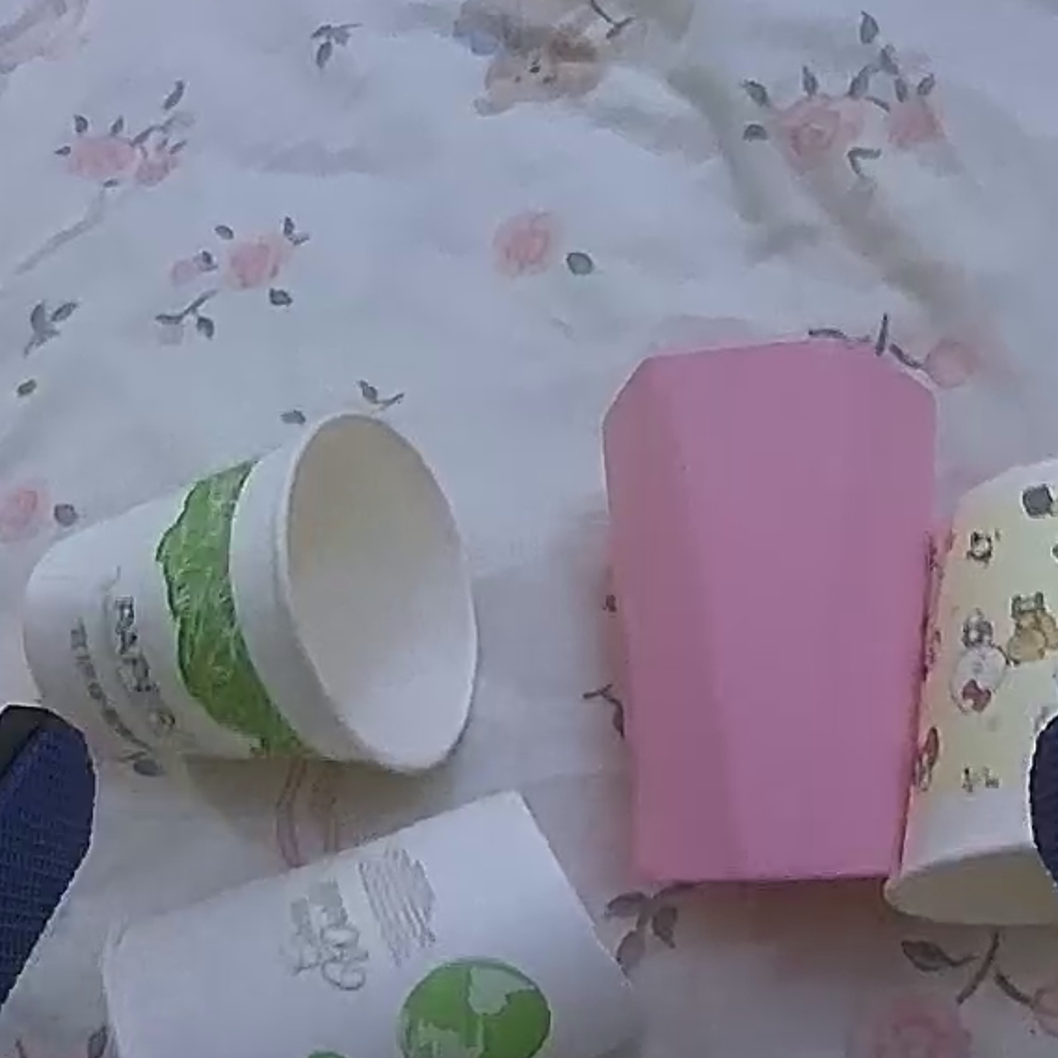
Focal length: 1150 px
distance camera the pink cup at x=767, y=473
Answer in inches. 7.9 inches
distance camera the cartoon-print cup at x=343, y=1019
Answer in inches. 6.3 inches
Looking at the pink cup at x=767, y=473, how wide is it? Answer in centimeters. 5.6 centimeters
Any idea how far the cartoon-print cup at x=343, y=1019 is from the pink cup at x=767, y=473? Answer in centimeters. 11.8 centimeters
